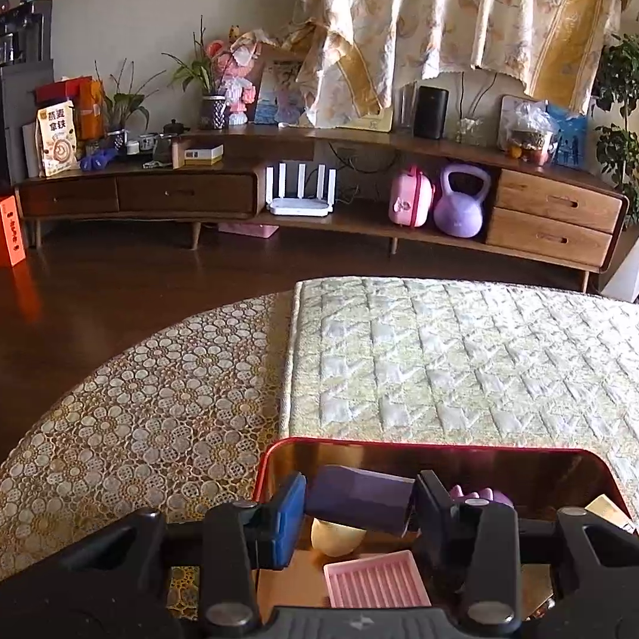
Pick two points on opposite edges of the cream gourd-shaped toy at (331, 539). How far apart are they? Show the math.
Actual size ≈ 2.5 cm
Edge pixels: (310, 535), (359, 546)
Size in pixels = sqrt((359 - 310)^2 + (546 - 535)^2) = 50 px
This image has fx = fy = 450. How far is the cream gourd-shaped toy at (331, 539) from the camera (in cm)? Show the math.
Depth = focal length * actual size / size in pixels = 450 * 2.5 / 50 = 22.5 cm
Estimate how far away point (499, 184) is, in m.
1.397
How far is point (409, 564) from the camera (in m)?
0.193
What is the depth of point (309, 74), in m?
1.362
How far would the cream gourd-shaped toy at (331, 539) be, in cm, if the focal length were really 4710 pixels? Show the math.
Depth = focal length * actual size / size in pixels = 4710 * 2.5 / 50 = 235.5 cm
